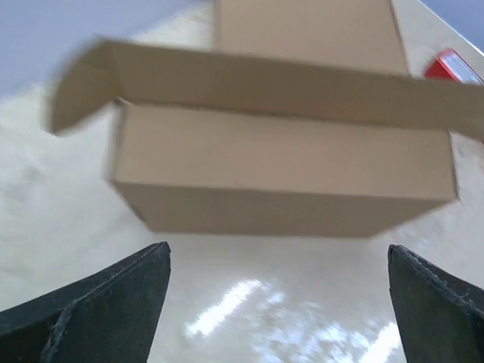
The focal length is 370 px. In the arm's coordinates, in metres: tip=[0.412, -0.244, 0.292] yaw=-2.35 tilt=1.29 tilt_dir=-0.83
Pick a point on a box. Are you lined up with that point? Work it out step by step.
Box: at (250, 141)
Where the gripper would land if lowered vertically: (242, 324)
Offset right in the image ≈ -0.009 m (measured in the arm's xy plane; from this camera angle, the point appears right of the landing spot)
Offset up in the image ≈ 0.112 m
Image right, in the arm's axes = (cos(yaw), sin(yaw)) = (cos(-2.35), sin(-2.35)) = (-0.703, -0.711)
Image up, in the arm's axes = (-sin(yaw), cos(yaw)) = (0.711, -0.703)
Move = offset right × image right + offset up × image up = -0.009 × (-0.703, -0.711) + 0.112 × (0.711, -0.703) = (0.086, -0.072) m
Target = tip + move = (0.412, -0.244) + (0.086, -0.072) = (0.498, -0.316) m
Distance to move = √(0.086² + (-0.072)²) = 0.112 m
Lined up (within 0.02 m)? 0.112 ≥ 0.02, so no
